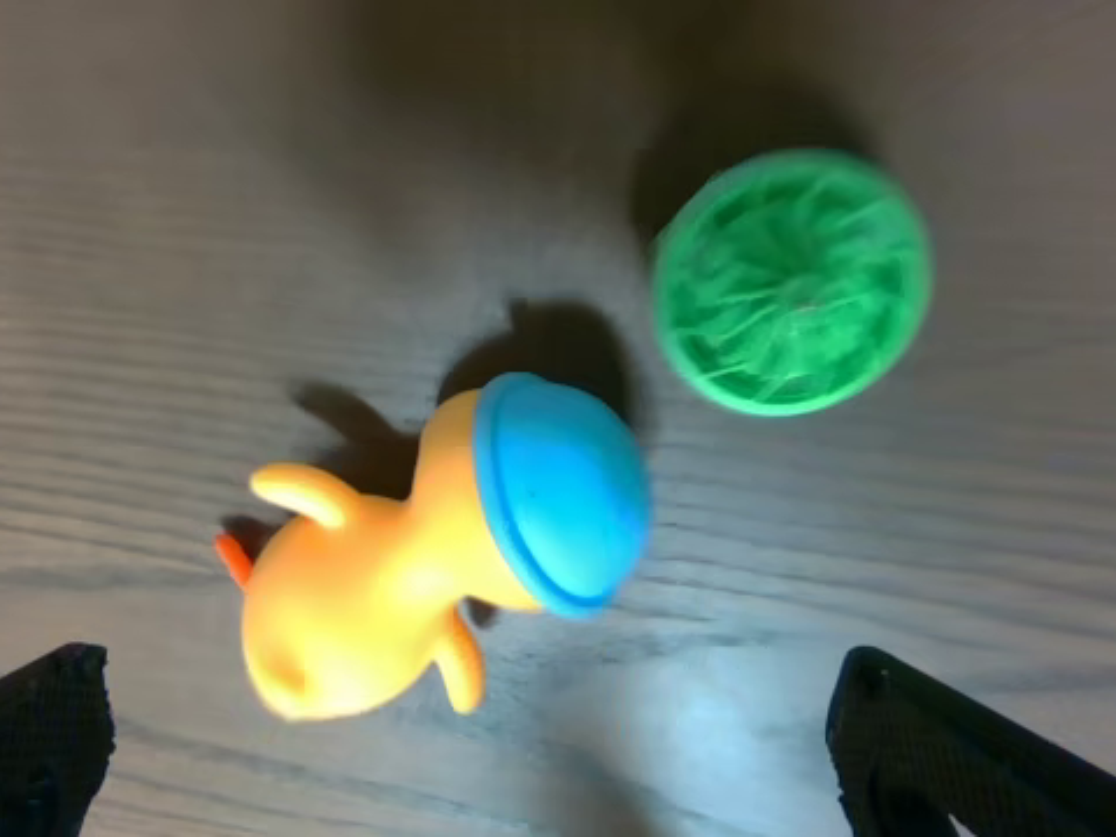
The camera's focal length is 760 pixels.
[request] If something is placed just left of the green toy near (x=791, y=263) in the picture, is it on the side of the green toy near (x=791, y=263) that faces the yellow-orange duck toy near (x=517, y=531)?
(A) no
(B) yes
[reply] B
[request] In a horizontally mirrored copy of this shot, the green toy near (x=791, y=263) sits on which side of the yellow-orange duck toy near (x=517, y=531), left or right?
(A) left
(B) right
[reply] A
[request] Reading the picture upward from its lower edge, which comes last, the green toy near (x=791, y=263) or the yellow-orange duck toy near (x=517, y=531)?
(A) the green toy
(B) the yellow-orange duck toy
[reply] A
